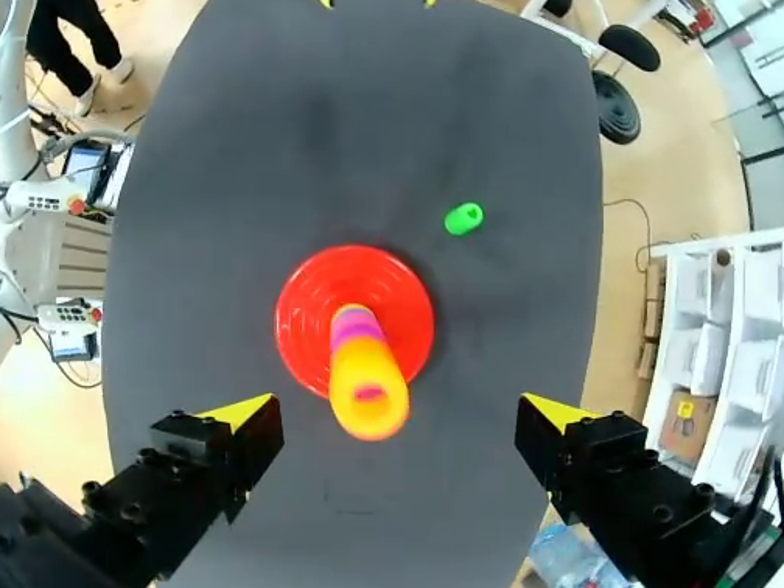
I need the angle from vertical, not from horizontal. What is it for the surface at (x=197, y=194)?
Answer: 90 deg
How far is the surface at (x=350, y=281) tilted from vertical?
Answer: 87 deg
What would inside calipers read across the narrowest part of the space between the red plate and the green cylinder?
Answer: 6.6 centimetres
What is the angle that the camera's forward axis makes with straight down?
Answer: 6 deg
